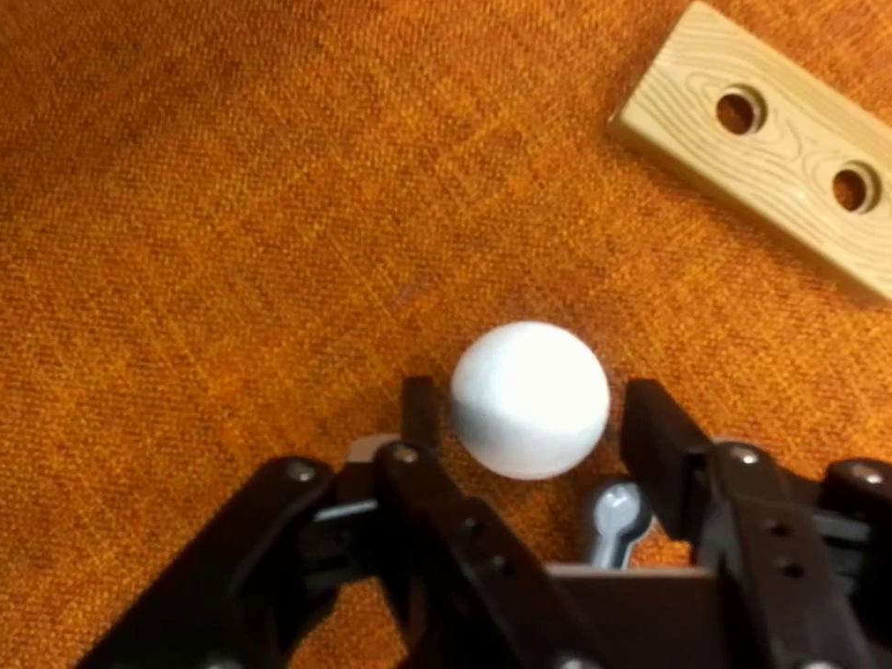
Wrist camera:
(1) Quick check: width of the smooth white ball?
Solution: 37mm.
